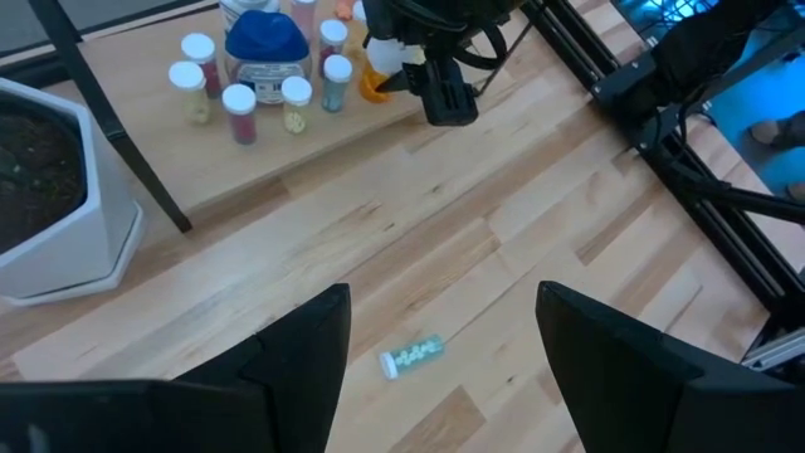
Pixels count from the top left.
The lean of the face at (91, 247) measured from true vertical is 4 degrees.
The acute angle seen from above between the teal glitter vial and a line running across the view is 19 degrees.
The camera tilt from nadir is 25 degrees.
